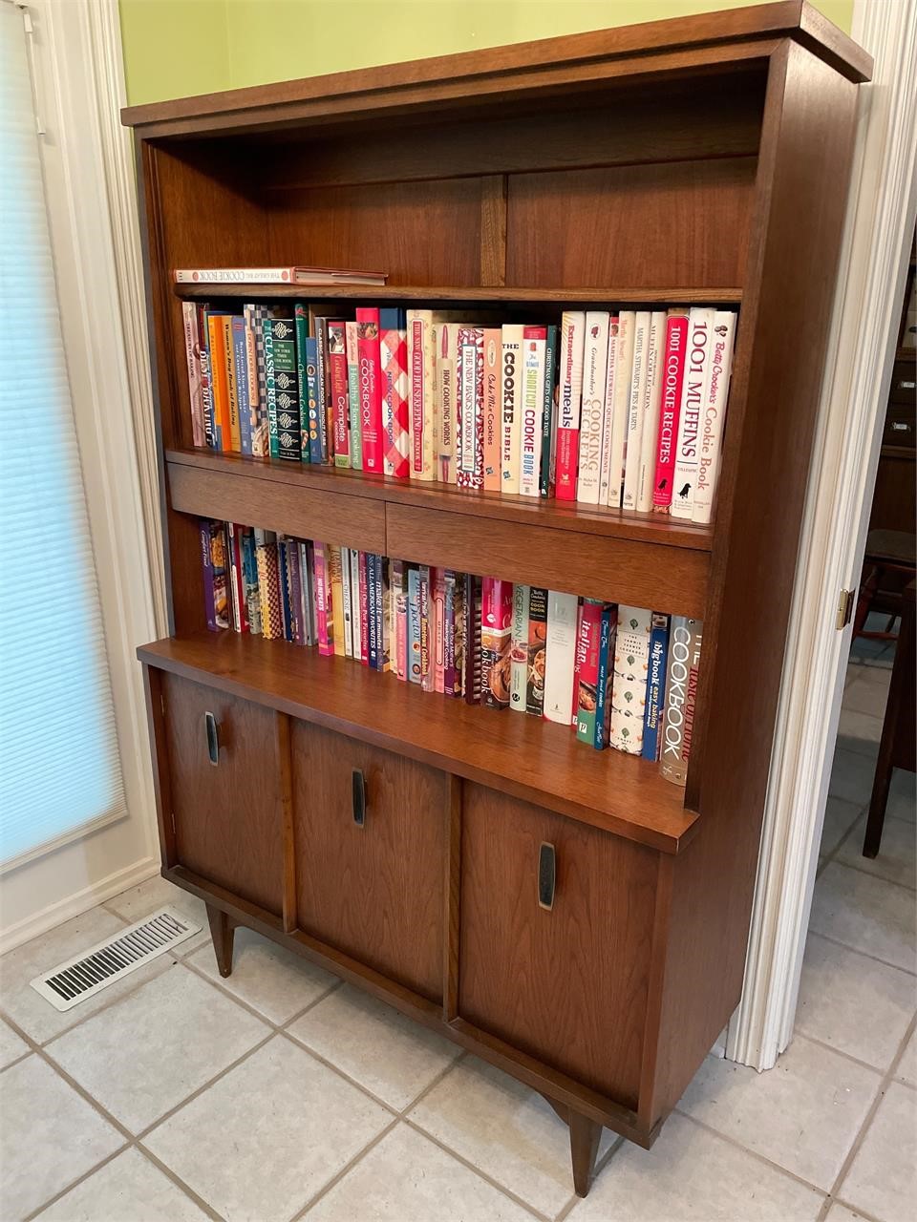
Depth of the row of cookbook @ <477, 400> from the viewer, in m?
2.028
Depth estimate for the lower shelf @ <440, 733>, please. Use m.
2.092
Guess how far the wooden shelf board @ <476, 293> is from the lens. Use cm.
194.4
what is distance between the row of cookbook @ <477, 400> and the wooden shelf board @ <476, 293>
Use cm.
16.6
